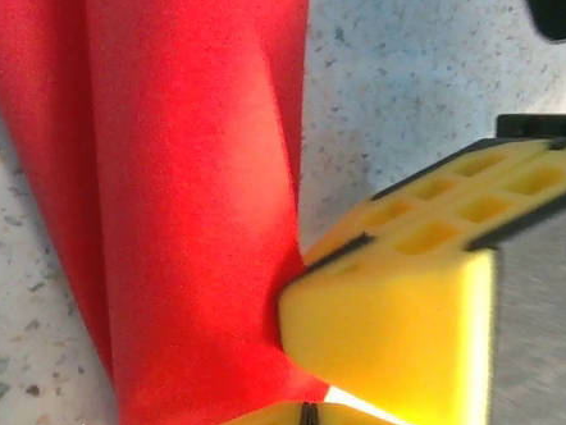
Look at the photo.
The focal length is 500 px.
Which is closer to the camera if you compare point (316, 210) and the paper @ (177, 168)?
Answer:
the paper @ (177, 168)
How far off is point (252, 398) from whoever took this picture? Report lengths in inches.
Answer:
approximately 3.9 inches
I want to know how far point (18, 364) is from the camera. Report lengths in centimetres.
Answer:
approximately 8.8 centimetres
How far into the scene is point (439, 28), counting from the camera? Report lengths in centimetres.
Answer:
approximately 17.5 centimetres
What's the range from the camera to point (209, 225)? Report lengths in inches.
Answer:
approximately 3.5 inches
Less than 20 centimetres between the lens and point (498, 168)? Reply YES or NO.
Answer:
YES
